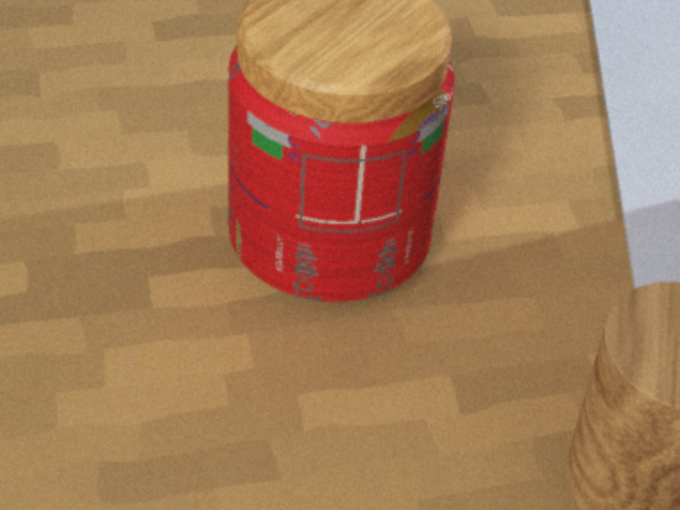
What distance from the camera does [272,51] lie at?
1.353ft

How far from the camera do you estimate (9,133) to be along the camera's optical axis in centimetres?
52.7

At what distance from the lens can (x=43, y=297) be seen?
0.468 metres

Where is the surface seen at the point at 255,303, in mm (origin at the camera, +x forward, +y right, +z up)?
(471, -30, -17)

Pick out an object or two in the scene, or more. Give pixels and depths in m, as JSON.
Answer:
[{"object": "jar", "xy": [337, 131], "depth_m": 0.413}, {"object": "cylinder", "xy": [666, 410], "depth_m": 0.361}]

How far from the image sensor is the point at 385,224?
0.444 m

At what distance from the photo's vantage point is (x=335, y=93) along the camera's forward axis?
1.320ft

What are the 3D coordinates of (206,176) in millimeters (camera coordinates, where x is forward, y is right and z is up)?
(516, -52, 31)

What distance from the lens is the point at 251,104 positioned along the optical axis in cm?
42.2

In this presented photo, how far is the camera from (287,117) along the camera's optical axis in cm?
41.6

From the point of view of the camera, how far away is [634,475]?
0.385m
